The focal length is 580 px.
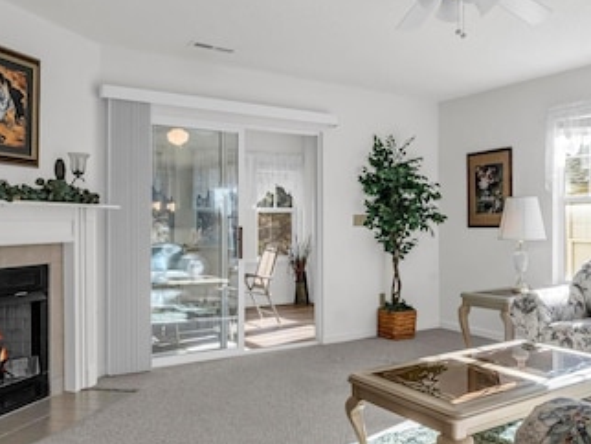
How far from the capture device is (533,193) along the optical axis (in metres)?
5.07

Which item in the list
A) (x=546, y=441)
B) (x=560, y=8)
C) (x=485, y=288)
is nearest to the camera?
(x=546, y=441)

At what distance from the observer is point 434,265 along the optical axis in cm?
621

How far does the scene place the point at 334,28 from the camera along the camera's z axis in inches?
156

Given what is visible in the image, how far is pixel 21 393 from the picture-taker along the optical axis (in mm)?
4060

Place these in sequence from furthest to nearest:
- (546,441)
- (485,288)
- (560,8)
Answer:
(485,288) > (560,8) > (546,441)

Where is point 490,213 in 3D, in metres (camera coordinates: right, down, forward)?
(1.95, -0.08, 5.53)

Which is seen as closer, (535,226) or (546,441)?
(546,441)

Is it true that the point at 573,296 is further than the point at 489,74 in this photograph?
No

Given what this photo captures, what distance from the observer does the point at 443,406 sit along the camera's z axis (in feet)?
7.13

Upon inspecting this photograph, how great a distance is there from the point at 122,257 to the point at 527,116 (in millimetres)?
3686

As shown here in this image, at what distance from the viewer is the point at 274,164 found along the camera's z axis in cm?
822

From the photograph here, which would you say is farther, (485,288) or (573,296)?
(485,288)

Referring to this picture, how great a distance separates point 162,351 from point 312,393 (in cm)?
160

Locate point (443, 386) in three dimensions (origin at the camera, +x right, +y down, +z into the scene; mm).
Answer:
(644, 712, 2438)

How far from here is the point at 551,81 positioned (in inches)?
193

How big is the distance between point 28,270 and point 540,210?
12.8 feet

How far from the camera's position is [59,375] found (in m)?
4.37

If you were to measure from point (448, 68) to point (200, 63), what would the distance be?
2.07m

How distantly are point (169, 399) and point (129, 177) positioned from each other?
1.73 m

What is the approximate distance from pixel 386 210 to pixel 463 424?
11.8 ft

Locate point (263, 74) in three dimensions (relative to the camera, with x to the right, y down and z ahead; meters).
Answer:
(-0.25, -1.31, 5.30)

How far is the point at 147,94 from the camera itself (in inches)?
187
